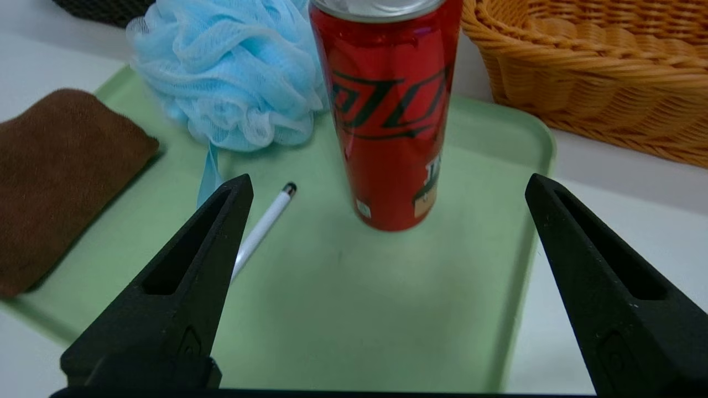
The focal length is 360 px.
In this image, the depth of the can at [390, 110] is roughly 14.4 cm.
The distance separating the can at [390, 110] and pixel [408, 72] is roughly 1.7 cm.
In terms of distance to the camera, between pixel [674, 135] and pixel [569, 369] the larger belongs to pixel [674, 135].
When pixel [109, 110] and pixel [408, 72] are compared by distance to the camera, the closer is pixel [408, 72].
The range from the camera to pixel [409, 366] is 19.4 cm.
